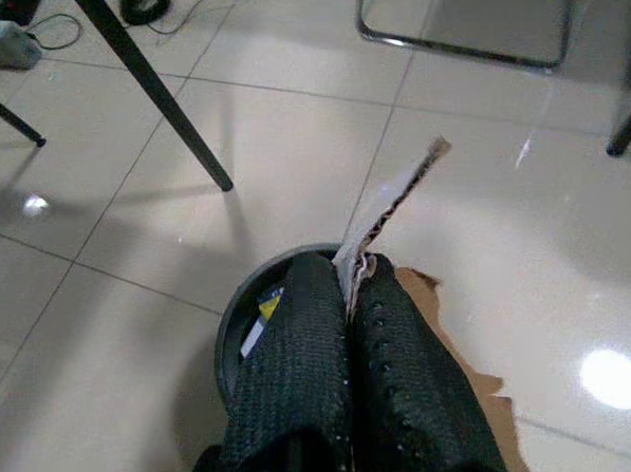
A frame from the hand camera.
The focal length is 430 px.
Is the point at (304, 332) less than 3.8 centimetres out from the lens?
No.

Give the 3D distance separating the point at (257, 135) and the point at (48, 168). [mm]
526 millimetres.

